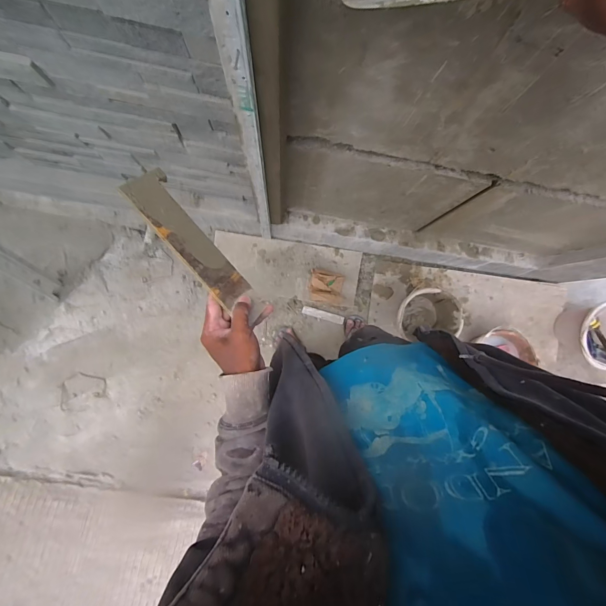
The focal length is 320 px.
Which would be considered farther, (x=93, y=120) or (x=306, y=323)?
(x=306, y=323)

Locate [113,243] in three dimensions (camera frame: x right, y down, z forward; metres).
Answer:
(-0.748, -0.245, 1.276)

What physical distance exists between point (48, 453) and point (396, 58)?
1631mm

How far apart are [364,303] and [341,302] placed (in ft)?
0.31

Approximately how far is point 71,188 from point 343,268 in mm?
1022

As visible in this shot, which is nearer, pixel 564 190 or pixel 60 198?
pixel 564 190

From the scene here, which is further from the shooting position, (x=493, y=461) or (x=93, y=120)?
(x=93, y=120)

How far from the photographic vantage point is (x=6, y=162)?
1071 mm

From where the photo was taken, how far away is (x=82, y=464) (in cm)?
127.9

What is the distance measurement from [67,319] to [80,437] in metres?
0.45

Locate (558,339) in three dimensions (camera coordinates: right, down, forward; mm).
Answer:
(1077, 145, 1320)

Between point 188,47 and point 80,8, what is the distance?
0.15 m

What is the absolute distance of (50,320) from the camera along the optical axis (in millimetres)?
1278

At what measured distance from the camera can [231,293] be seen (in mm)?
448

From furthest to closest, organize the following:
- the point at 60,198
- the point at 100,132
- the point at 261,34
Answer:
the point at 60,198
the point at 100,132
the point at 261,34

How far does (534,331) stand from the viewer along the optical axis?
4.349ft

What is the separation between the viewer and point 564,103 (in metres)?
0.44

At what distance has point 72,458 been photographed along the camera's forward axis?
4.200 ft

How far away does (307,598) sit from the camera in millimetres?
144

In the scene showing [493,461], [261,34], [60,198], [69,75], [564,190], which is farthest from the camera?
[60,198]

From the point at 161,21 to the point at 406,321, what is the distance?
1195 millimetres

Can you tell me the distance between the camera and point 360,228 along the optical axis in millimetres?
1113

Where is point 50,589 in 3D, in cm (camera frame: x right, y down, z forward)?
(-88.1, 99.5, 123.9)
